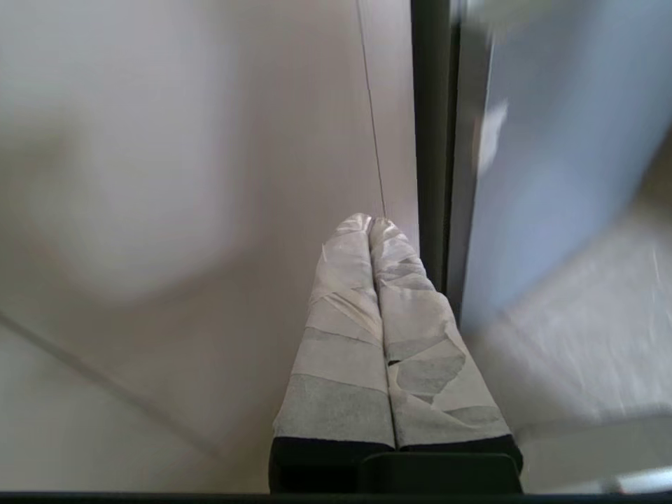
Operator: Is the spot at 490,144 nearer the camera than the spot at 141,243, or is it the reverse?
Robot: The spot at 141,243, it seems.
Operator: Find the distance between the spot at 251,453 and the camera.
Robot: I'd estimate 101.8 cm.
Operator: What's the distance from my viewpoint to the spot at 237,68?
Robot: It's roughly 40.8 cm from the lens.
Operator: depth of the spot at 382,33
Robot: Somewhere near 48.2 cm.
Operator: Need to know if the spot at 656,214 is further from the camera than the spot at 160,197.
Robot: yes
